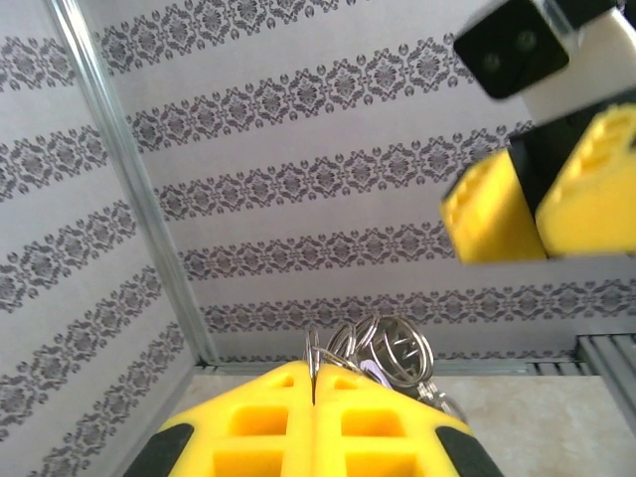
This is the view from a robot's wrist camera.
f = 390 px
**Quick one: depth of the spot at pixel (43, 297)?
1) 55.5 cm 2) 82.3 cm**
1

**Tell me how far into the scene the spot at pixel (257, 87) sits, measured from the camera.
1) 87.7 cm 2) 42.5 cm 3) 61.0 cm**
3

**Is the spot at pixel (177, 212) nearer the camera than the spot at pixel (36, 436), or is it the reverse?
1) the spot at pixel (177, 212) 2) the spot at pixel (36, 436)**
2

